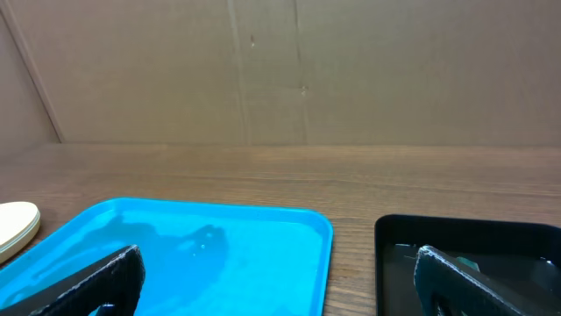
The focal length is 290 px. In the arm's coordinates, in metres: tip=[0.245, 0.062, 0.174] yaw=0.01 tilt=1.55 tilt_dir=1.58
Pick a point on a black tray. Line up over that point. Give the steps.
Black tray: at (513, 249)
Spot straight below the gripper: below the picture
Error right in the picture ≈ 0.232 m
Error up in the picture ≈ 0.159 m
Picture right, in the arm's axes = (cos(yaw), sin(yaw)) = (cos(0.01), sin(0.01)) = (1.000, 0.010)
Picture up, in the arm's axes = (-sin(yaw), cos(yaw)) = (-0.010, 1.000)
Move = error right × picture right + error up × picture up = 0.232 × (1.000, 0.010) + 0.159 × (-0.010, 1.000) = (0.230, 0.161) m
New position = tip + move = (0.245, 0.062) + (0.230, 0.161) = (0.475, 0.223) m
Length of the move = √(0.230² + 0.161²) = 0.281 m
Already lined up (within 0.02 m)? 0.281 ≥ 0.02, so no
